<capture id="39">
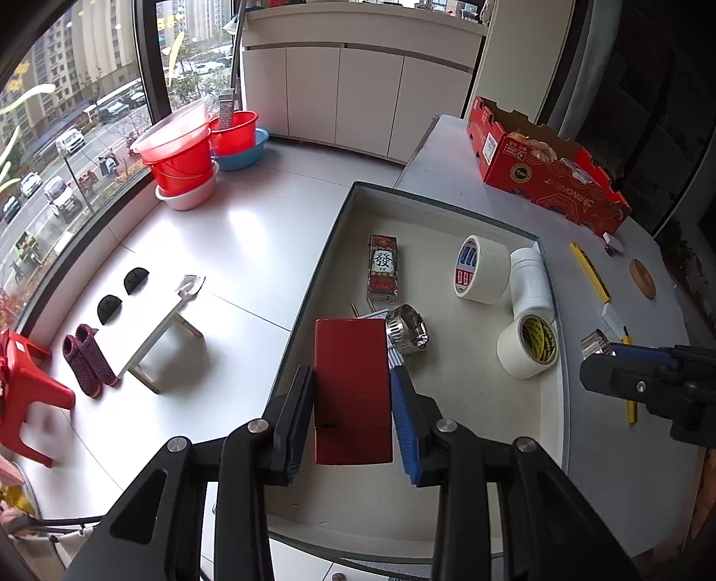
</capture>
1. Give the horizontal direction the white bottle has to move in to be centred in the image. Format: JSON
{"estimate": "left"}
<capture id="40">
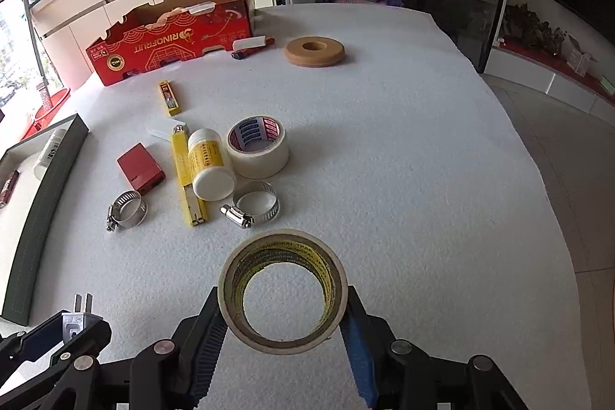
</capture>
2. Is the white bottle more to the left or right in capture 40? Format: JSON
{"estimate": "left"}
